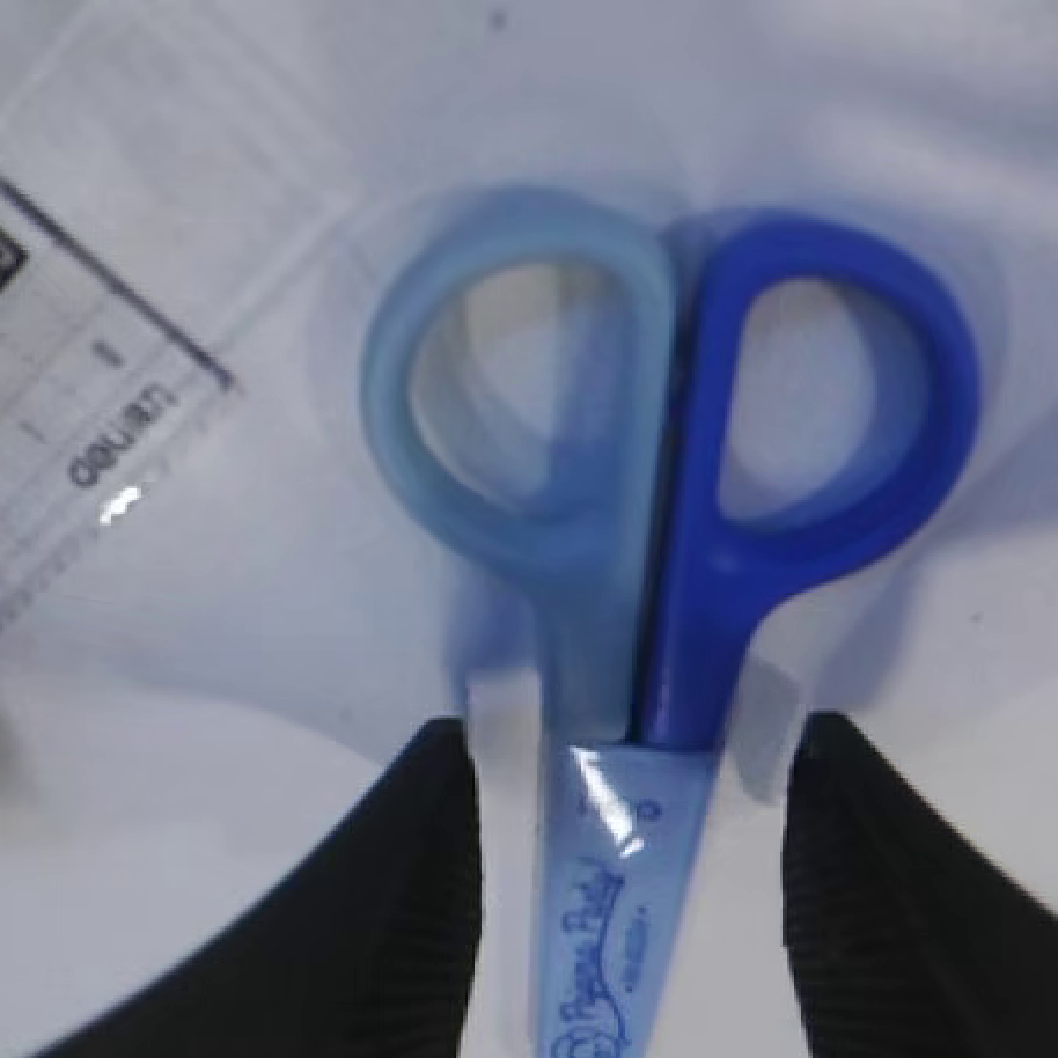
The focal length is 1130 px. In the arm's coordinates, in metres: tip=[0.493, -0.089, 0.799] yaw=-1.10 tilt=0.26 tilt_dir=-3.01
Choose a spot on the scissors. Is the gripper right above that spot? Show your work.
Scissors: at (647, 647)
Where the gripper would land: (624, 751)
Gap right in the image ≈ 0.002 m
Gap up in the image ≈ 0.016 m
Image right, in the arm's axes = (cos(yaw), sin(yaw)) = (cos(-1.10), sin(-1.10)) = (0.454, -0.891)
Image up, in the arm's axes = (-sin(yaw), cos(yaw)) = (0.891, 0.454)
Move = gap right × image right + gap up × image up = 0.002 × (0.454, -0.891) + 0.016 × (0.891, 0.454) = (0.015, 0.005) m
New position = tip + move = (0.493, -0.089) + (0.015, 0.005) = (0.508, -0.084) m
Length of the move = √(0.015² + 0.005²) = 0.016 m
Lined up (within 0.02 m)? 0.016 < 0.02, so yes
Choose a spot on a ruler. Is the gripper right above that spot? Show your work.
Ruler: at (28, 371)
Where the gripper would land: (624, 751)
Gap right in the image ≈ -0.045 m
Gap up in the image ≈ 0.049 m
Image right, in the arm's axes = (cos(yaw), sin(yaw)) = (cos(-1.10), sin(-1.10)) = (0.454, -0.891)
Image up, in the arm's axes = (-sin(yaw), cos(yaw)) = (0.891, 0.454)
Move = gap right × image right + gap up × image up = -0.045 × (0.454, -0.891) + 0.049 × (0.891, 0.454) = (0.023, 0.062) m
New position = tip + move = (0.493, -0.089) + (0.023, 0.062) = (0.516, -0.027) m
Length of the move = √(0.023² + 0.062²) = 0.066 m
Lined up (within 0.02 m)? 0.066 ≥ 0.02, so no
